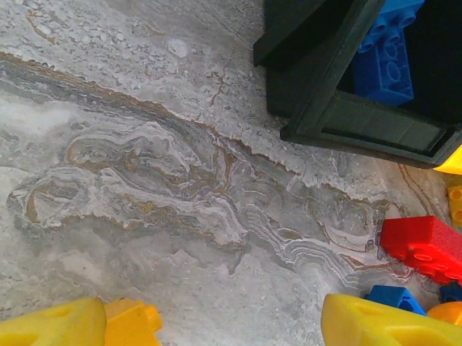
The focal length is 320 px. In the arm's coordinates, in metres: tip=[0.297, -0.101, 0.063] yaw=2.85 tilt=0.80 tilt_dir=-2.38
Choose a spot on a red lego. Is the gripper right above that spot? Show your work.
Red lego: pixel (428, 246)
Going straight down, the gripper lands at: (158, 299)
Error right in the image ≈ 0.150 m
Error up in the image ≈ 0.024 m
Image right, in the arm's axes = (cos(yaw), sin(yaw)) = (cos(2.85), sin(2.85)) = (-0.958, 0.287)
Image up, in the arm's axes = (-sin(yaw), cos(yaw)) = (-0.287, -0.958)
Move = error right * image right + error up * image up = 0.150 * (-0.958, 0.287) + 0.024 * (-0.287, -0.958) = (-0.151, 0.020) m
New position = tip + move = (0.297, -0.101) + (-0.151, 0.020) = (0.146, -0.081) m
Length of the move = sqrt((-0.151)^2 + 0.020^2) = 0.152 m
Lined up (within 0.02 m)? 0.152 >= 0.02, so no
